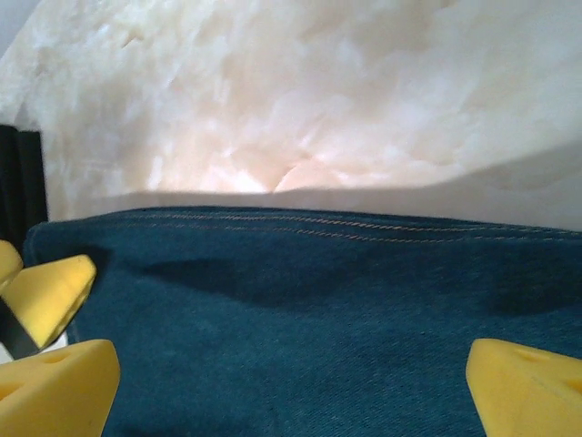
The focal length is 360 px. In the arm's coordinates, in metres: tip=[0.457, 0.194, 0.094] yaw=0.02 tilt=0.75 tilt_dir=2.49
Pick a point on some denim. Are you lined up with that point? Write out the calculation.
Denim: pixel (253, 322)
Where the gripper would land, going straight down: (385, 306)
Gap right in the picture: about -0.071 m
Gap up in the picture: about -0.019 m
Picture right, in the arm's axes = (cos(yaw), sin(yaw)) = (cos(0.02), sin(0.02)) = (1.000, 0.020)
Picture up, in the arm's axes = (-sin(yaw), cos(yaw)) = (-0.020, 1.000)
Move = gap right * picture right + gap up * picture up = -0.071 * (1.000, 0.020) + (-0.019) * (-0.020, 1.000) = (-0.071, -0.020) m
Goal = tip + move = (0.457, 0.194) + (-0.071, -0.020) = (0.386, 0.174) m
Length of the move = sqrt((-0.071)^2 + (-0.020)^2) = 0.074 m
Lined up (within 0.02 m)? 0.074 >= 0.02, so no
